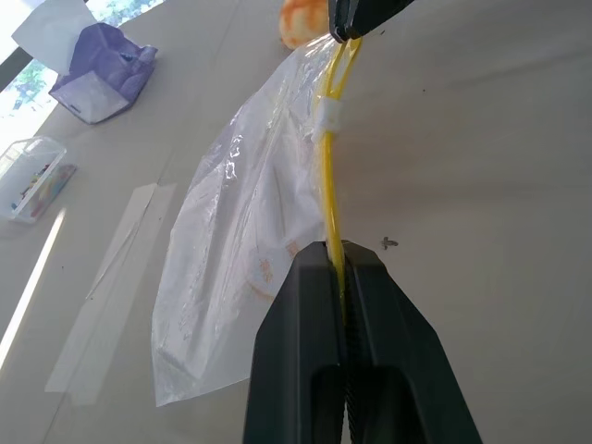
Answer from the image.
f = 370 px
Of the two, pixel (117, 38) and pixel (170, 421), the one nearest the camera is pixel (170, 421).
In this image, the depth of pixel (71, 95) is roughly 452 mm.
Of pixel (132, 327) and pixel (459, 184), the camera is farther from pixel (132, 327).
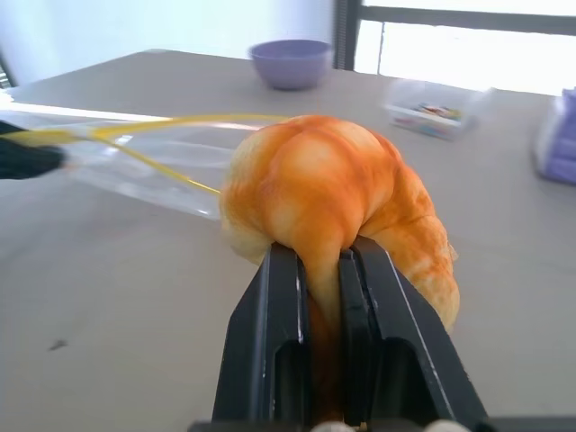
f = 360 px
Of the two, pixel (351, 16) and pixel (366, 336), the one nearest the camera is pixel (366, 336).
In this image, the depth of pixel (328, 229) is roughly 74 mm.
Of pixel (379, 216) and pixel (364, 398), the camera is farther from pixel (379, 216).
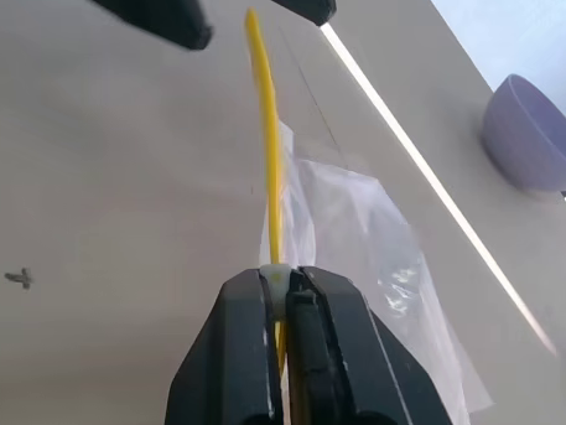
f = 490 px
Of the two, pixel (359, 32) and pixel (365, 113), the one nearest the camera is pixel (365, 113).
In this image, the depth of pixel (421, 279) is roughly 289 mm.
Of pixel (526, 255) and pixel (458, 264), the camera is farther from pixel (526, 255).
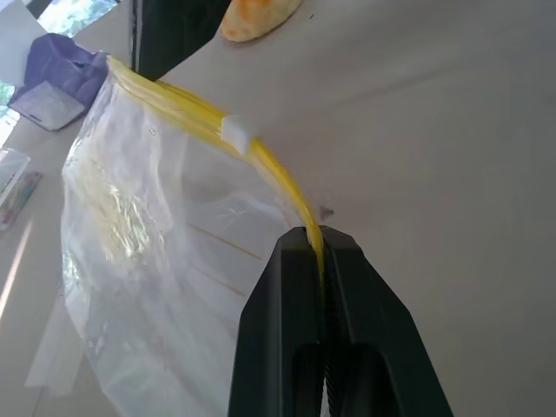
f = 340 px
Of the two, pixel (6, 208) and pixel (436, 78), the one nearest the camera is pixel (436, 78).
In this image, the depth of pixel (327, 185) is roughly 181 mm.
Of pixel (83, 76) and pixel (294, 265), the camera is farther from pixel (83, 76).
